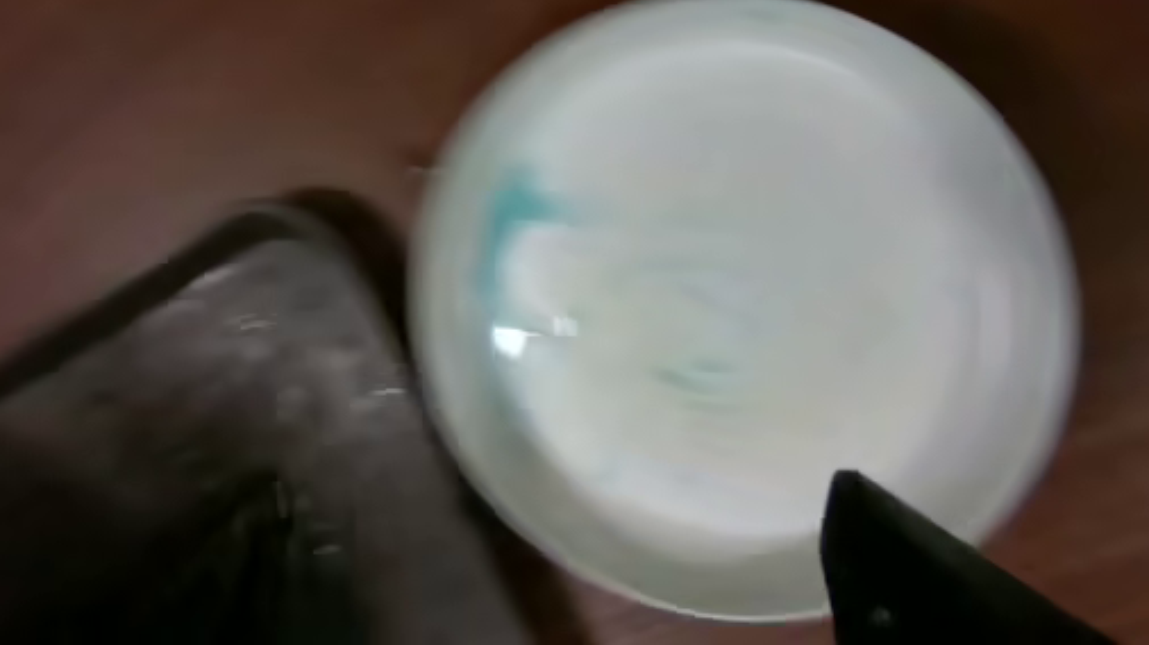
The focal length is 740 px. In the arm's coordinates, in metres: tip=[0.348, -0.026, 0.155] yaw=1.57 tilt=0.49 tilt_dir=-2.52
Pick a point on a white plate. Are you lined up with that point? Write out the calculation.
White plate: pixel (745, 300)
Where the gripper would land: (704, 324)
Error right in the picture ≈ 0.013 m
Error up in the picture ≈ 0.008 m
Picture right, in the arm's axes = (cos(yaw), sin(yaw)) = (cos(1.57), sin(1.57)) = (0.001, 1.000)
Picture up, in the arm's axes = (-sin(yaw), cos(yaw)) = (-1.000, 0.001)
Move = error right × picture right + error up × picture up = 0.013 × (0.001, 1.000) + 0.008 × (-1.000, 0.001) = (-0.008, 0.013) m
New position = tip + move = (0.348, -0.026) + (-0.008, 0.013) = (0.340, -0.013) m
Distance to move = √((-0.008)² + 0.013²) = 0.015 m
Lined up (within 0.02 m)? 0.015 < 0.02, so yes
